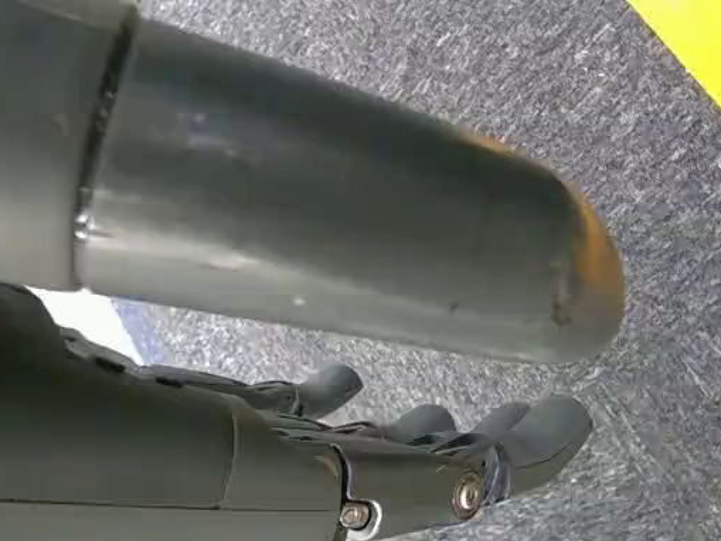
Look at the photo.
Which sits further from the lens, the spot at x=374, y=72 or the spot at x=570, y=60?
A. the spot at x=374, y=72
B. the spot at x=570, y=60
A. the spot at x=374, y=72
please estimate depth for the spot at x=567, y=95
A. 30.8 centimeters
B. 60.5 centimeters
B. 60.5 centimeters
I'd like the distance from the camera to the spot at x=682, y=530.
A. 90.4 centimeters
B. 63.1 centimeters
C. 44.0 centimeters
B. 63.1 centimeters
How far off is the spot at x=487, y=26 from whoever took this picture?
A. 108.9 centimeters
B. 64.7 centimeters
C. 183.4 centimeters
B. 64.7 centimeters
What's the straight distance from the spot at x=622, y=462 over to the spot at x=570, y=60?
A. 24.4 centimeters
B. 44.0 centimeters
B. 44.0 centimeters
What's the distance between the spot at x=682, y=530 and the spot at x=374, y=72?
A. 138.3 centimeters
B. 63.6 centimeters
B. 63.6 centimeters
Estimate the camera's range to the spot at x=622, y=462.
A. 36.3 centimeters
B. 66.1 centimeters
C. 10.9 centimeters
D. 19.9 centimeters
B. 66.1 centimeters
